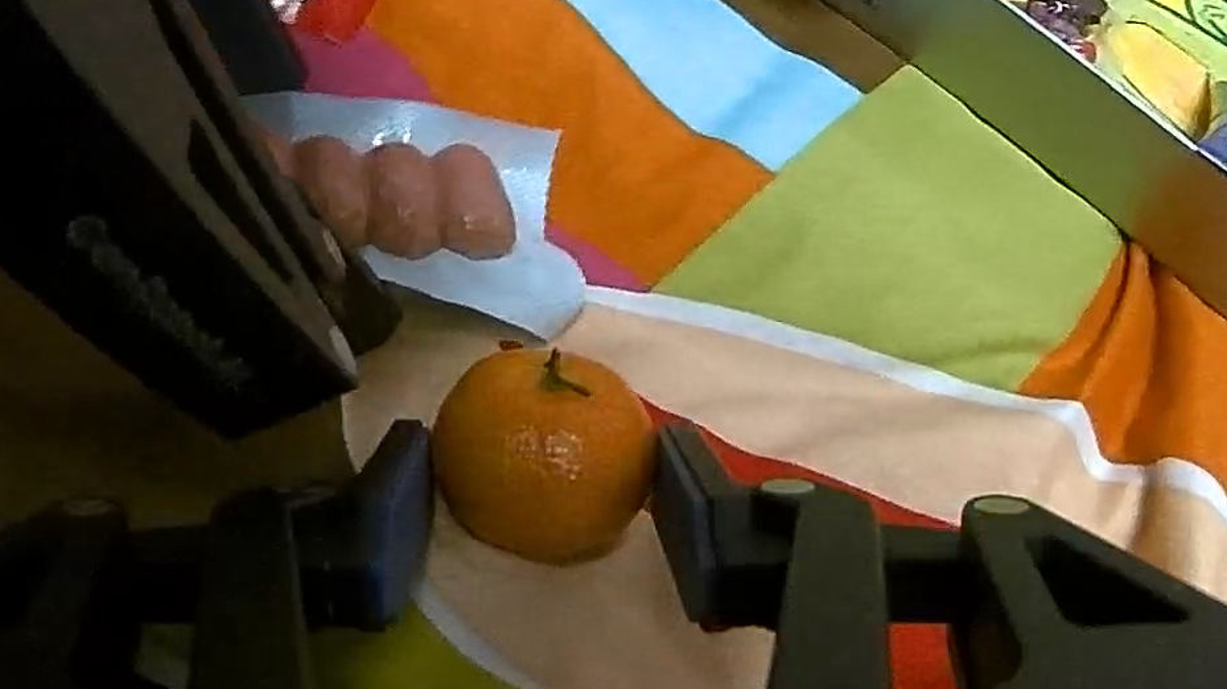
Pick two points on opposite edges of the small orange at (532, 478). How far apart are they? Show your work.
Physical span ≈ 3.2 cm
Opposite edges: (505, 552), (579, 355)
Apparent span = √((579 − 505)² + (552 − 355)²) = 210 px
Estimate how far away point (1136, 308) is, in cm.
21.5
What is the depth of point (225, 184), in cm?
10.0
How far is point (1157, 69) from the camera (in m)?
0.301
